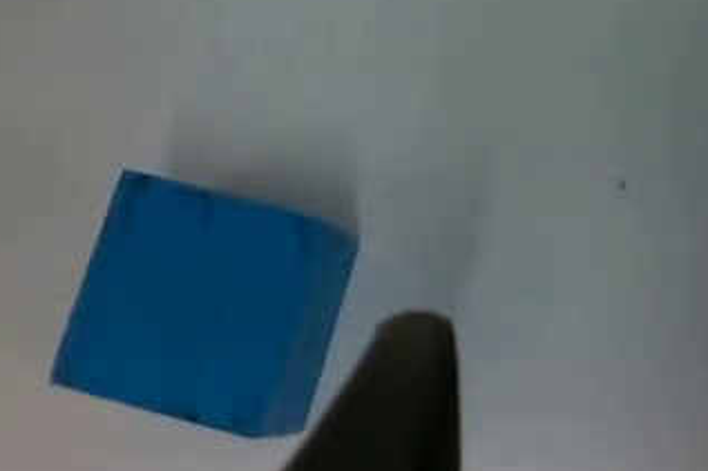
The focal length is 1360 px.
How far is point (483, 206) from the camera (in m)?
0.35
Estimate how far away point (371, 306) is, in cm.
34.4
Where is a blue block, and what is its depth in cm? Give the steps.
Position in the image: (213, 293)
Edges: (88, 272), (328, 343)
Apparent span = √((328 − 88)² + (343 − 272)²) = 250 px
Physical span ≈ 6.0 cm
Depth = focal length × physical span / apparent span = 1360 × 6.0 / 250 = 32.6 cm
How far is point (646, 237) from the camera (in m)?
0.34
